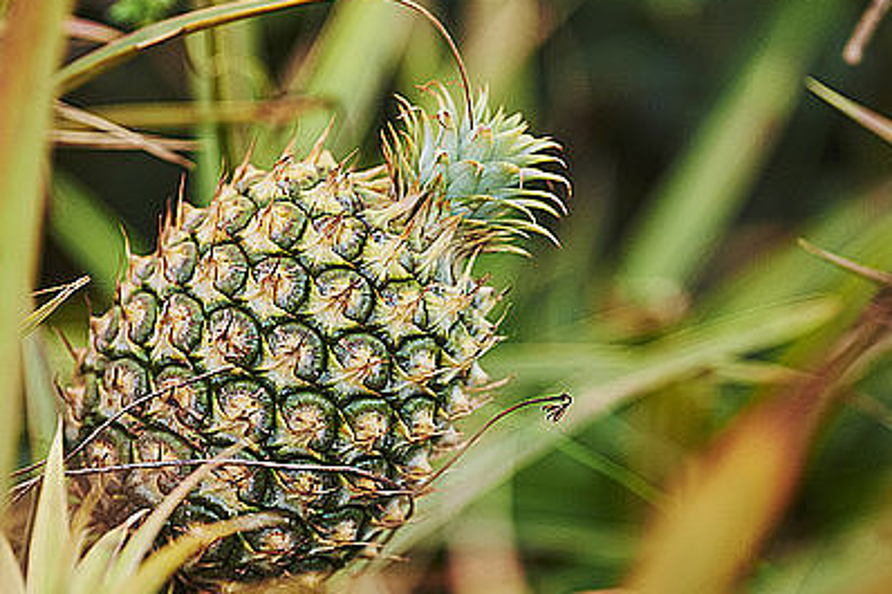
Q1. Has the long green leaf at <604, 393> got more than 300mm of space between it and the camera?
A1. Yes.

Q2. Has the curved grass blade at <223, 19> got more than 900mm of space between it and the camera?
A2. No.

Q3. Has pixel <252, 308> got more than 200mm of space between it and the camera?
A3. Yes.

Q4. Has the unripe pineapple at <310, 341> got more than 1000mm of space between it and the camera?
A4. No.

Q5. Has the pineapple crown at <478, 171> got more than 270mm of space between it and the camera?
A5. Yes.

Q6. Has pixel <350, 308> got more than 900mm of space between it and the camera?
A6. No.

